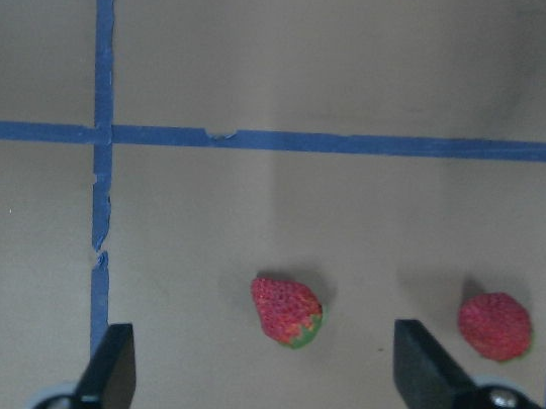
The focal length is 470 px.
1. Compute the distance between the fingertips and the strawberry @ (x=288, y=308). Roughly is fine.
7 cm
